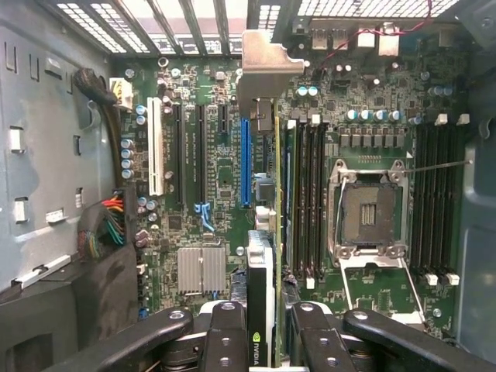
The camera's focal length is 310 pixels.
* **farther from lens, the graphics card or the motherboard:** the motherboard
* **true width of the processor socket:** 78 mm
